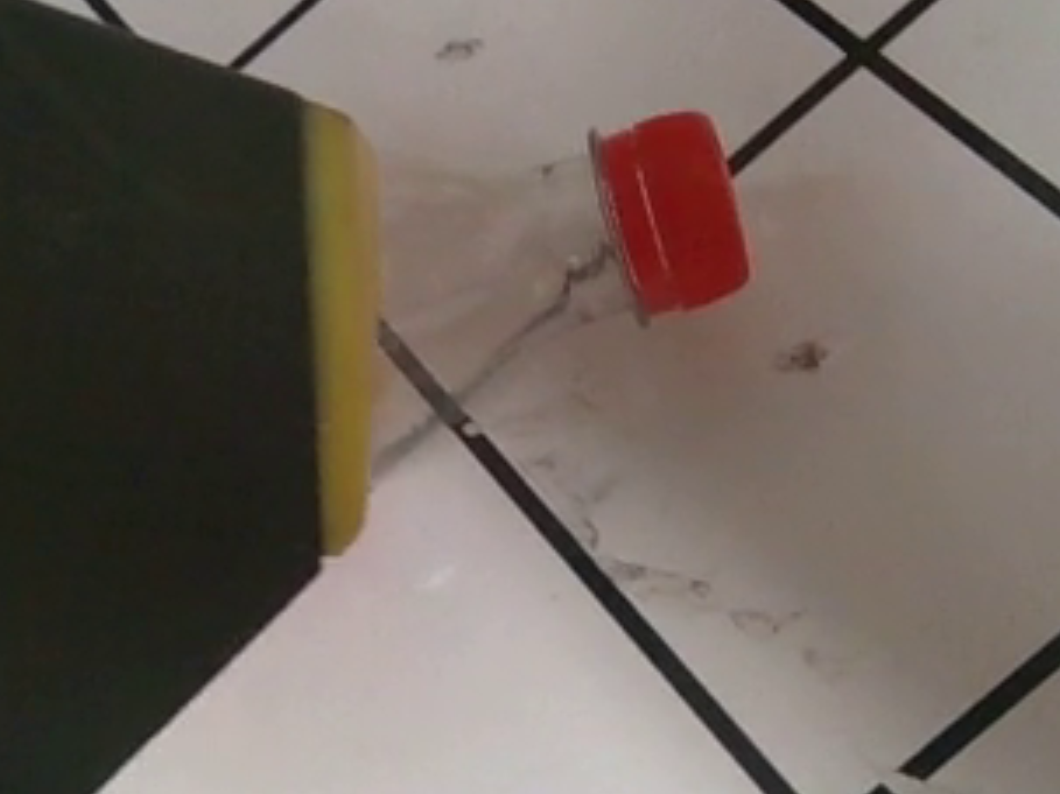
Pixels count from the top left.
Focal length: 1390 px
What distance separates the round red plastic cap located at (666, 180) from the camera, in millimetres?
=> 206
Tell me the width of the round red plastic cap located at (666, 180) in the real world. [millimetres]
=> 18
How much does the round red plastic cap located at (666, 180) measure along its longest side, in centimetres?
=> 2.9
